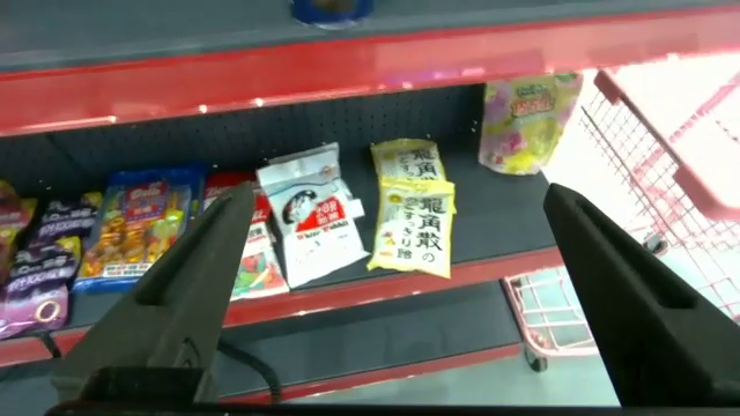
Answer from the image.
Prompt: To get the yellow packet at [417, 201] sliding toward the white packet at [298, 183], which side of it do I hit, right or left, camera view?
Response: right

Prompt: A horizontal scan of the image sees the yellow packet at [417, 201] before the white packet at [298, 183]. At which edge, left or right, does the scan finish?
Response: left

